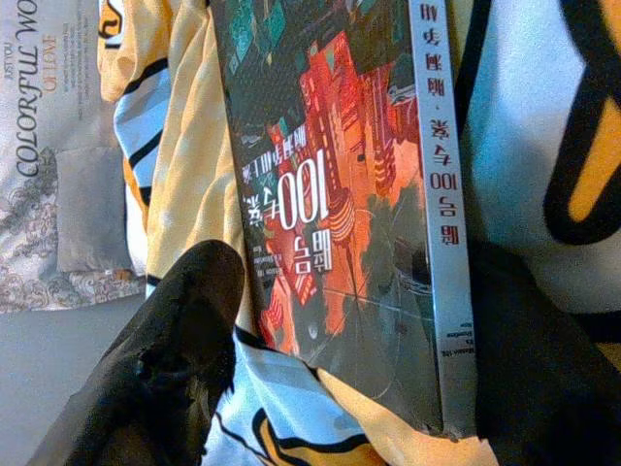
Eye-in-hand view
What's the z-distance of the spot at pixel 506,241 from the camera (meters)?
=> about 0.093 m
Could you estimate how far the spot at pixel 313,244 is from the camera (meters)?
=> about 0.132 m
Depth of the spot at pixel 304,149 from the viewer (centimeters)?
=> about 13.1 cm
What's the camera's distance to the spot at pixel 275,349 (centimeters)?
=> about 16.8 cm
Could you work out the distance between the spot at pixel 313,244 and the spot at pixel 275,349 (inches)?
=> about 2.4 in
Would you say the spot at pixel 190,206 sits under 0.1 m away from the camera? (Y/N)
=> N
